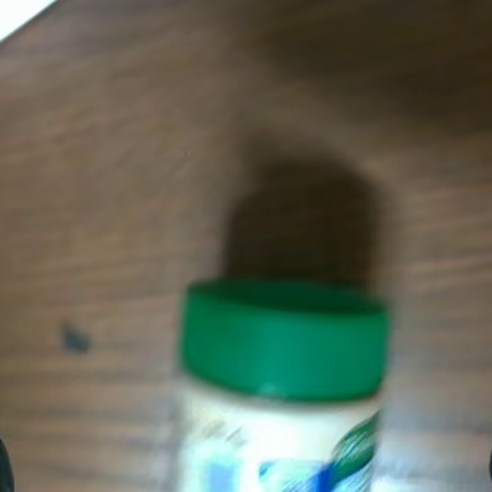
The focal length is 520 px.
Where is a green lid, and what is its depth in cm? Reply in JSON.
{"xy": [283, 338], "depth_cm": 13.4}
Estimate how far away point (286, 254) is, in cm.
19.7
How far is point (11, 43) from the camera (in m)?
0.208
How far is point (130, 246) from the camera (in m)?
0.209
